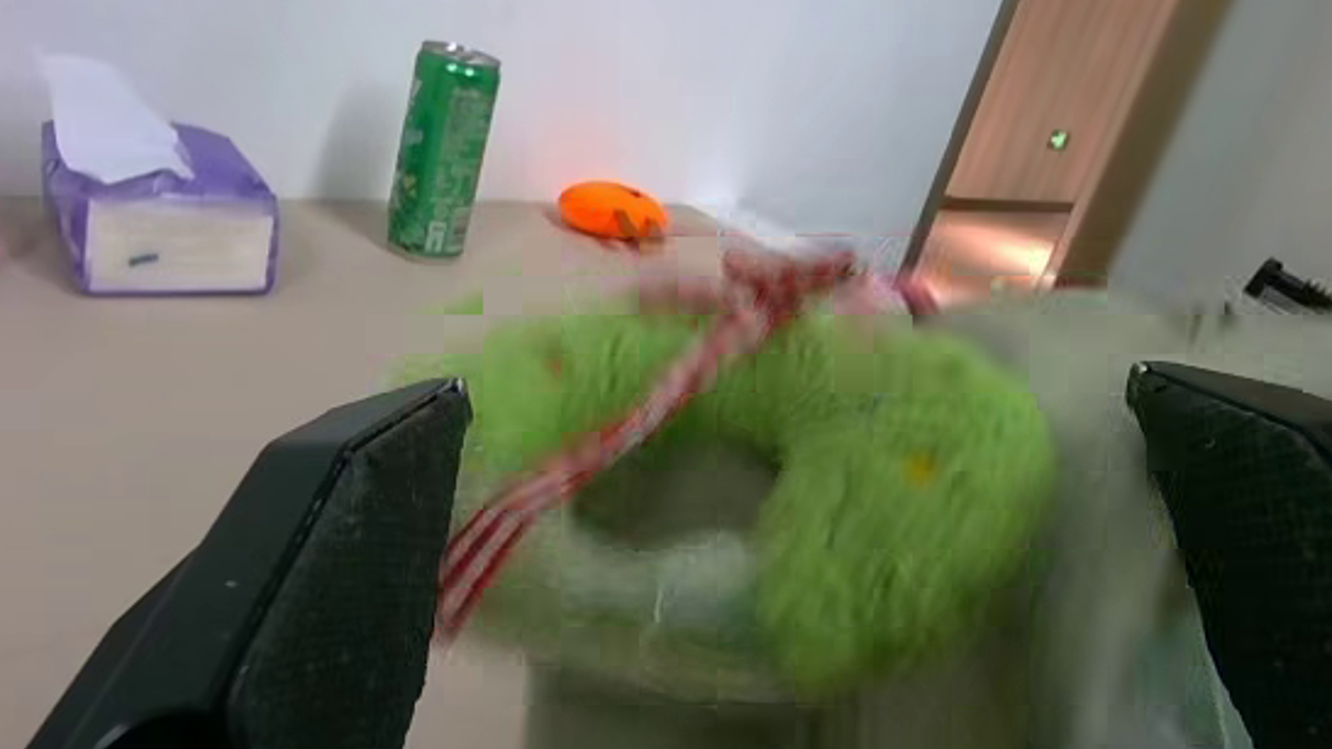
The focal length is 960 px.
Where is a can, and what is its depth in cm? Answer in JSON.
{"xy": [454, 91], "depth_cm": 61.6}
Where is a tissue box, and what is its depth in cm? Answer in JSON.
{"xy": [157, 232], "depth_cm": 48.5}
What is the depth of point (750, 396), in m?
0.114
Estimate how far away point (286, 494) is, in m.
0.072
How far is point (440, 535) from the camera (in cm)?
9.1
